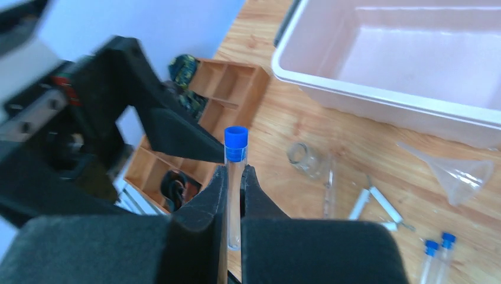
Say someone nudges the funnel straight away from the middle of the picture. Would it slide left or right?
=> right
For someone facing the lens head-on, which arm, right or left, would have to reach across their body to touch the funnel?
=> right
